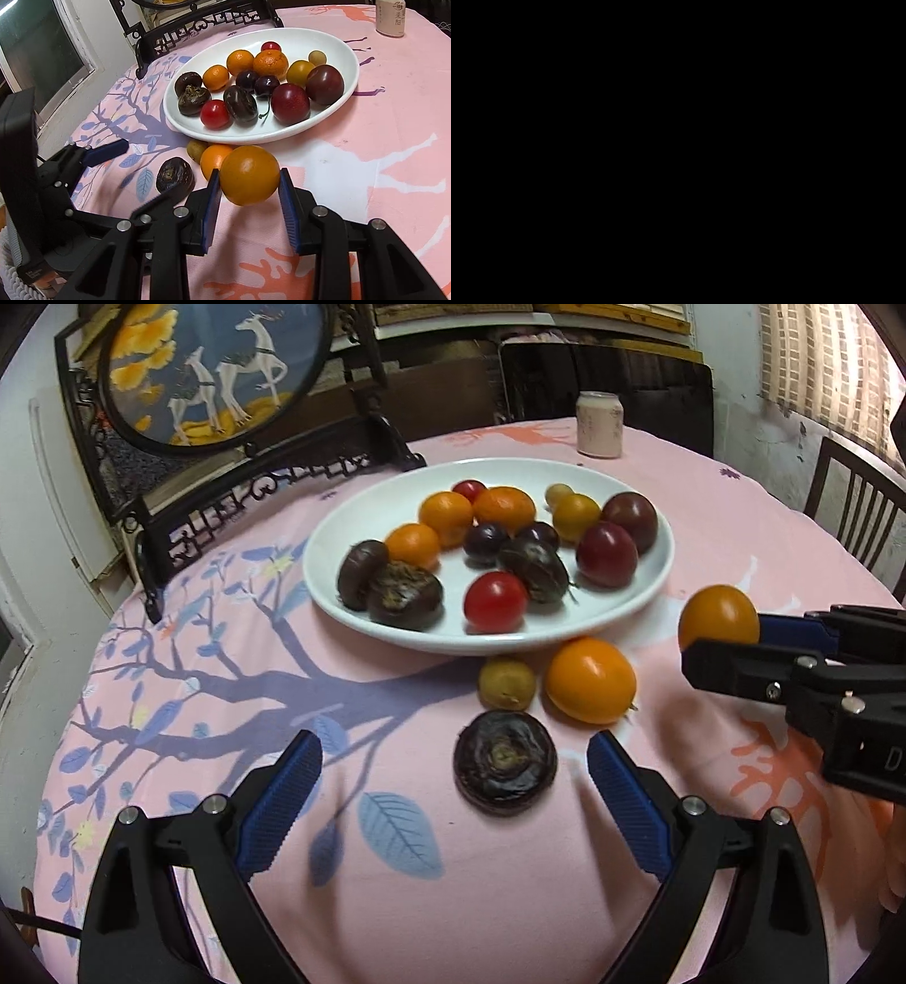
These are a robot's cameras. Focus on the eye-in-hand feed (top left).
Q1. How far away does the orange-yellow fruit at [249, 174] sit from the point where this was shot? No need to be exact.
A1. I'd estimate 11 centimeters.

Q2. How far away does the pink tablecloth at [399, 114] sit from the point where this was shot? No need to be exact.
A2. I'd estimate 17 centimeters.

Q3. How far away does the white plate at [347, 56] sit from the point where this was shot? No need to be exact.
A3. I'd estimate 22 centimeters.

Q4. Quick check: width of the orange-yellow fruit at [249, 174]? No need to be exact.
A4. roughly 3 centimeters

